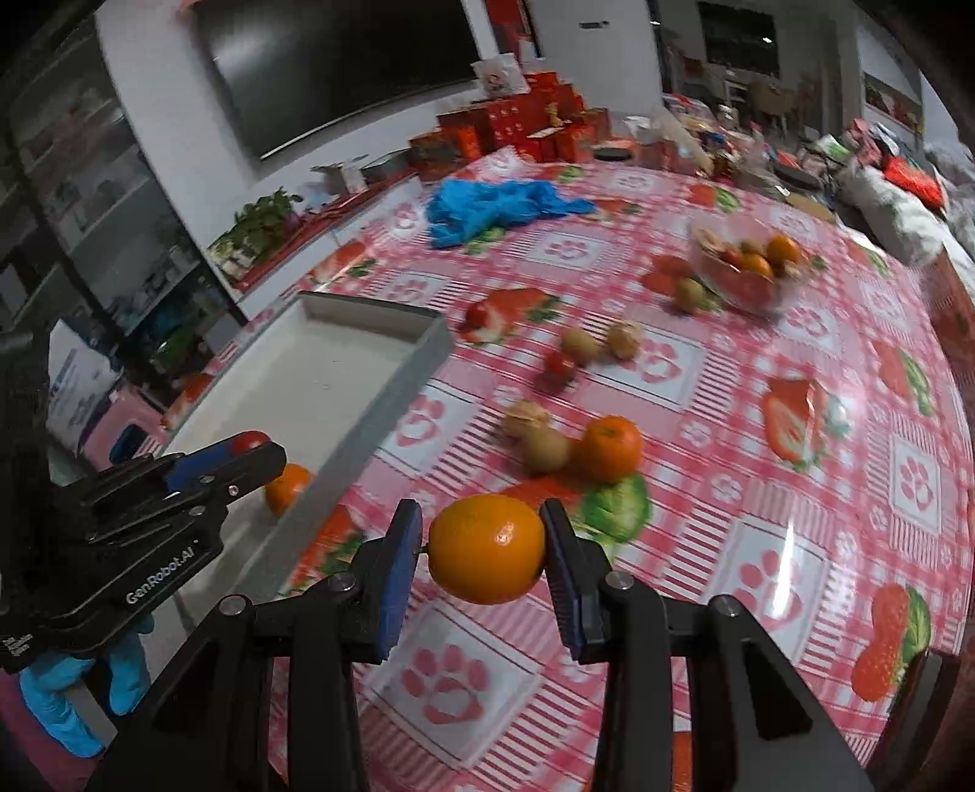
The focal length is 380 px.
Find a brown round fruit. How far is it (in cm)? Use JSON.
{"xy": [580, 345], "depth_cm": 24.8}
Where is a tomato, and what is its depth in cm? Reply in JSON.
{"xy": [251, 438], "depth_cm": 17.6}
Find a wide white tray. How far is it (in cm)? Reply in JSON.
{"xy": [333, 372], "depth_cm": 32.0}
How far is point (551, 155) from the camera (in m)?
1.919
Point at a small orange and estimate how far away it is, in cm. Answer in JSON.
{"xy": [485, 546], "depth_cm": 9.4}
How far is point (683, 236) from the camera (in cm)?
34.2
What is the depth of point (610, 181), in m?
0.469
